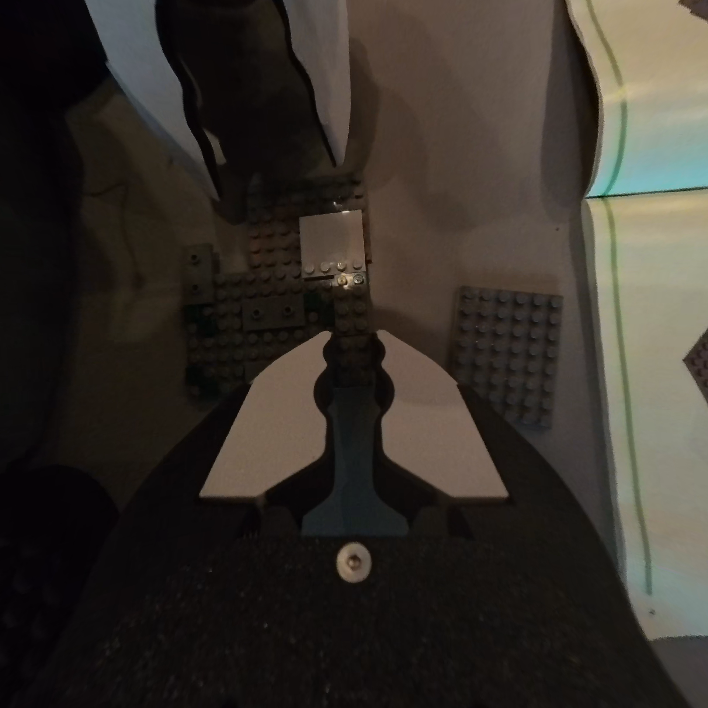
Operator: Does the camera see the booklet at 651,268 at a greater distance than the point at 83,449? Return a boolean.
Robot: False
Operator: What's the distance to the white brick at 331,245 from the camera position?
Robot: About 15.3 cm from the camera.
Operator: How far from the camera would you say the loose plate at 505,356 is?
Robot: The loose plate at 505,356 sits about 14.5 cm away.
Operator: What distance is the point at 623,438 from the camera at?
Robot: Roughly 13.5 cm.
Operator: Based on this photo, what's the distance between the booklet at 651,268 and the white brick at 331,245?
Robot: It's about 15.2 cm.
Operator: Along the viewing direction, how far away is the studded grey strip at 352,318?
Robot: That's 14.9 cm.
Operator: How far is it from the loose plate at 505,356 over to the point at 81,519?
Robot: I'd say 22.2 cm.
